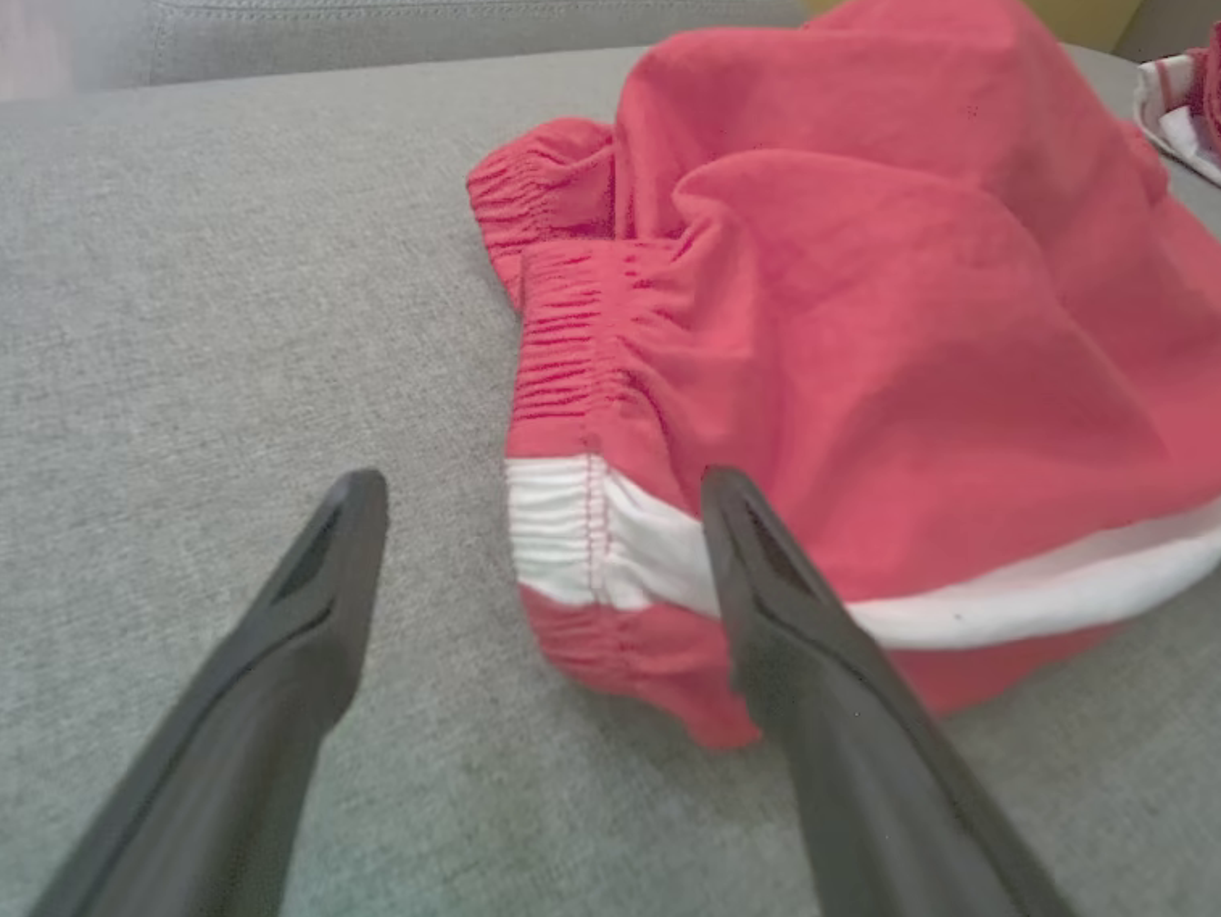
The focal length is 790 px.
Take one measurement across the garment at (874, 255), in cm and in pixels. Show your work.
True span: about 13.6 cm
Opposite edges: (765, 31), (1069, 655)
Apparent span = sqrt((1069 - 765)^2 + (655 - 31)^2) = 694 px
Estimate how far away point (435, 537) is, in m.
0.144
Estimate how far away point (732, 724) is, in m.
0.116
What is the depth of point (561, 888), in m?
0.109
